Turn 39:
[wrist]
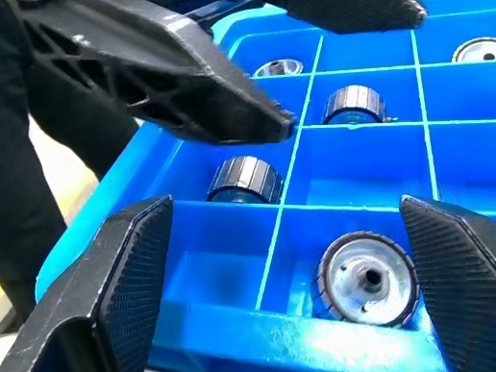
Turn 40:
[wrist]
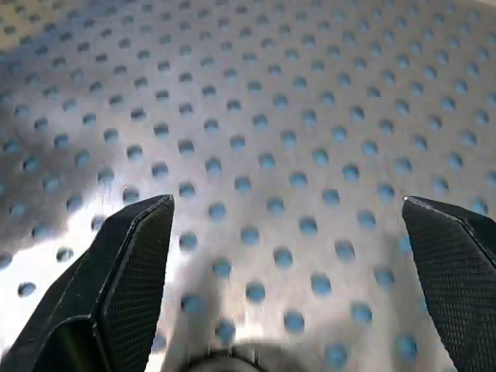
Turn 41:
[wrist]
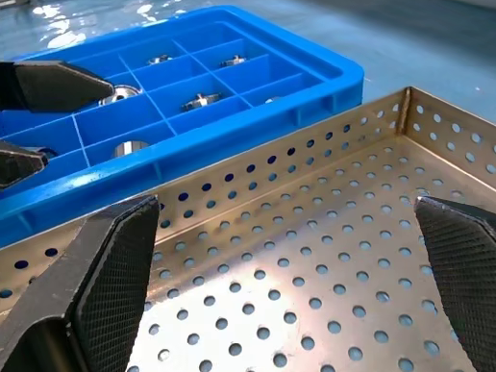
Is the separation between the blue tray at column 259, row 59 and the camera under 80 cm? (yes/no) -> Yes.
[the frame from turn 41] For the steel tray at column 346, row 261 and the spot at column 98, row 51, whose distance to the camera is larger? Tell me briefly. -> The spot at column 98, row 51.
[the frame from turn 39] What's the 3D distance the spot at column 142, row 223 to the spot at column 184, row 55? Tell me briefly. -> Around 3.6 cm.
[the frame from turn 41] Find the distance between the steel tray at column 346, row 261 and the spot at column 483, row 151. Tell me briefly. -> About 11.4 cm.
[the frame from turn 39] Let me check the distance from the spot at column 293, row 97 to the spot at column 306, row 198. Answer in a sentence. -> The distance is about 6.1 cm.
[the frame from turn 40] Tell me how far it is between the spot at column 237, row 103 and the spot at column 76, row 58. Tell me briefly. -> roughly 9.0 cm
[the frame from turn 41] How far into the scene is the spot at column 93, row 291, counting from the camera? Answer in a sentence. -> It's 6.3 cm away.
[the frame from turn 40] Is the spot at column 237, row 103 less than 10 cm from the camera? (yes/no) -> No.
